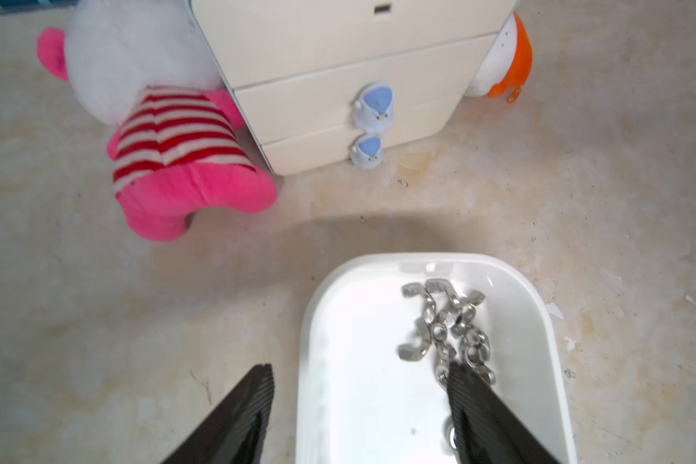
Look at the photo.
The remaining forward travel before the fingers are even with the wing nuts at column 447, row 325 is 10.8 cm.
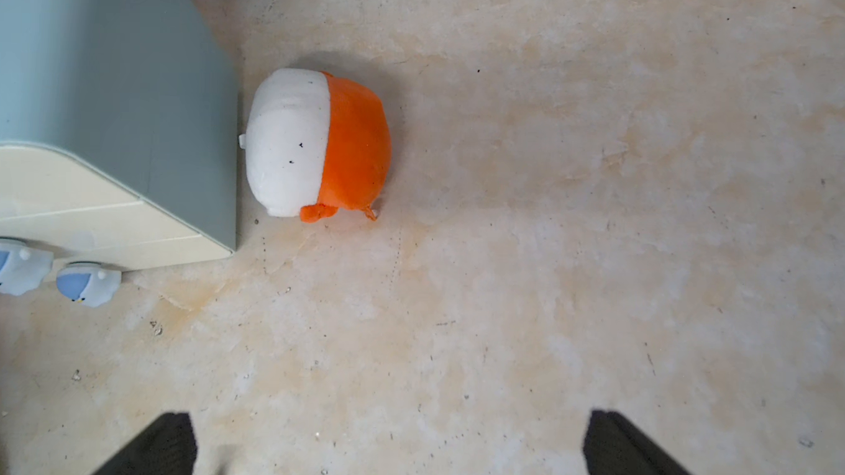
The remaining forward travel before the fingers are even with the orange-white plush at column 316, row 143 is 16.9 cm.
